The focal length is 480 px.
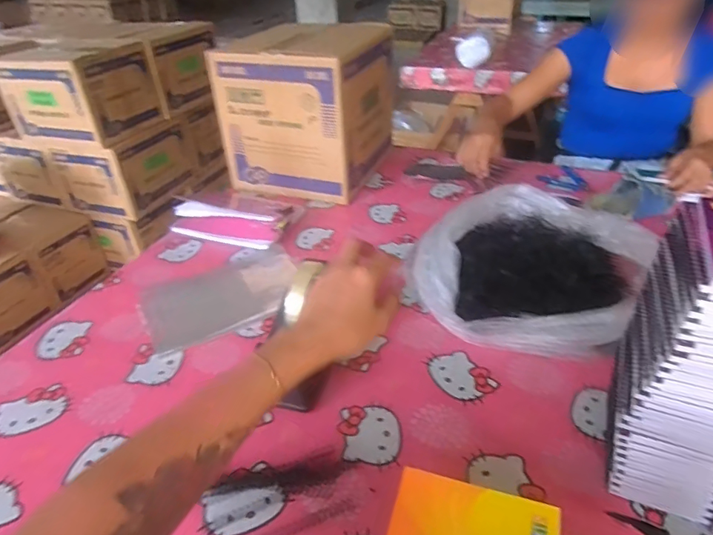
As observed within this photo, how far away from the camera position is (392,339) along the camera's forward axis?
69.7 centimetres

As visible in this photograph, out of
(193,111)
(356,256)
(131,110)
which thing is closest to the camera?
(356,256)

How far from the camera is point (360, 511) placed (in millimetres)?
492

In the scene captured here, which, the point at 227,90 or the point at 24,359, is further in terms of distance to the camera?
the point at 227,90

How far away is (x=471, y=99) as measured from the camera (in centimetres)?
223.2

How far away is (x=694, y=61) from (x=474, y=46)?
1033mm

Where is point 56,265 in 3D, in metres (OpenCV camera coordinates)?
(-1.259, -0.008, 2.035)

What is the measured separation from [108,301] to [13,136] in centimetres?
179.0

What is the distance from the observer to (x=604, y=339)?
1.975ft

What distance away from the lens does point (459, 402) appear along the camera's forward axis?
0.60 meters

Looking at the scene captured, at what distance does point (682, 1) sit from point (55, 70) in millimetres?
1950

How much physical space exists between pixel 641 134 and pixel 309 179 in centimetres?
88.0

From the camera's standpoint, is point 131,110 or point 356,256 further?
point 131,110

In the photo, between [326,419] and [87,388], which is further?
[87,388]

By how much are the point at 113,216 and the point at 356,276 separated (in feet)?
6.67

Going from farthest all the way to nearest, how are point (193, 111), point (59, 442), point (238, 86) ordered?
point (193, 111) → point (238, 86) → point (59, 442)

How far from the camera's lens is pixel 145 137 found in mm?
2074

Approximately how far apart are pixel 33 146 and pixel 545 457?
224.1cm

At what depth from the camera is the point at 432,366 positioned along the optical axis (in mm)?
652

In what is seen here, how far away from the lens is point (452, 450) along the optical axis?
54.7 cm

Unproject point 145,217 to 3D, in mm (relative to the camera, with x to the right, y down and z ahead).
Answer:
(-906, -215, 2083)

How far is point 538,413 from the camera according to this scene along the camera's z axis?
0.58 m

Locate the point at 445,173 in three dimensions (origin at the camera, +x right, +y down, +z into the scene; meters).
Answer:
(0.209, -0.223, 1.143)
